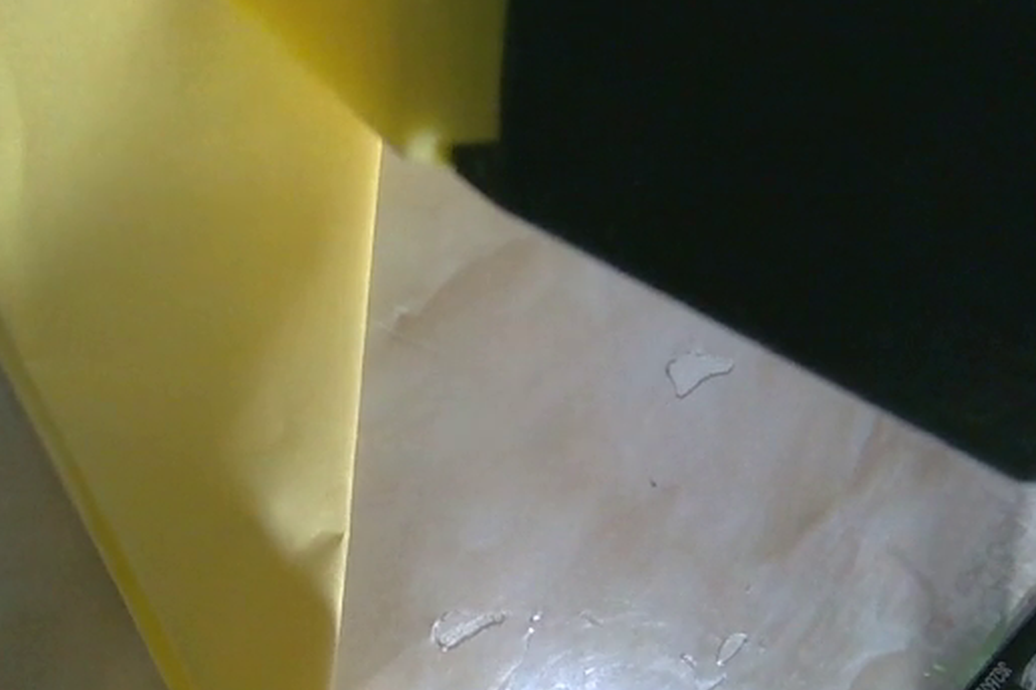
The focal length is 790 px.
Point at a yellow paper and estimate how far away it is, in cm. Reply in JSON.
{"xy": [145, 198], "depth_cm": 6.4}
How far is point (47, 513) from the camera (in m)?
0.069
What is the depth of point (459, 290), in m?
0.088
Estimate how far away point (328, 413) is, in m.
0.083
